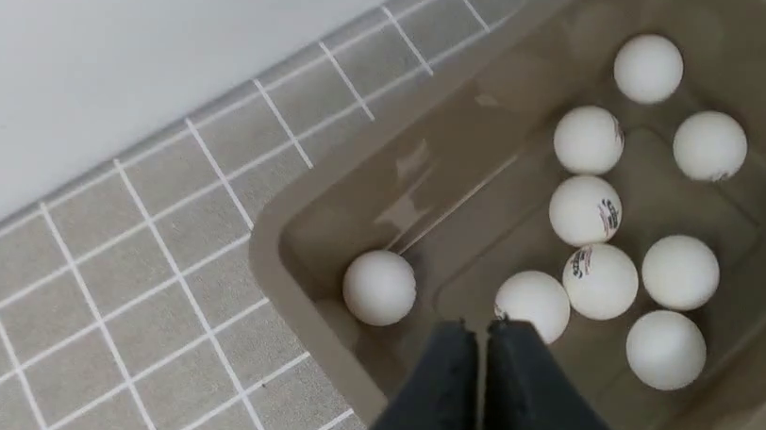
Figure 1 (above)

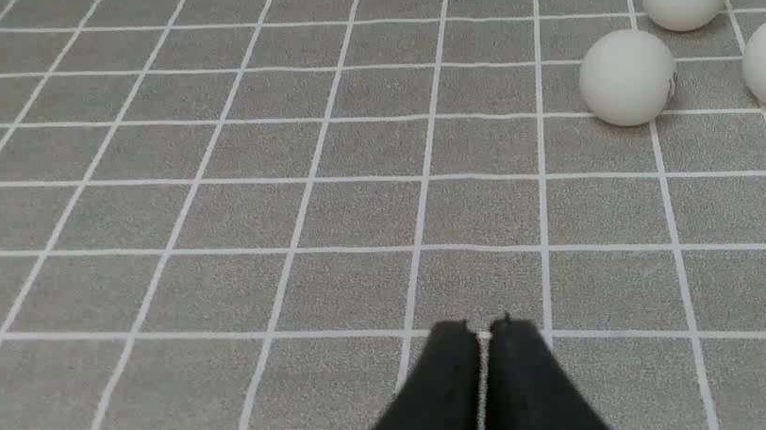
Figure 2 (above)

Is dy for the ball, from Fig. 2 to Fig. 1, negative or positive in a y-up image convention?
negative
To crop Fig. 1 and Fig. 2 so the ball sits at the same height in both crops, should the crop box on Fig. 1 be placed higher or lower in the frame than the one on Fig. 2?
lower
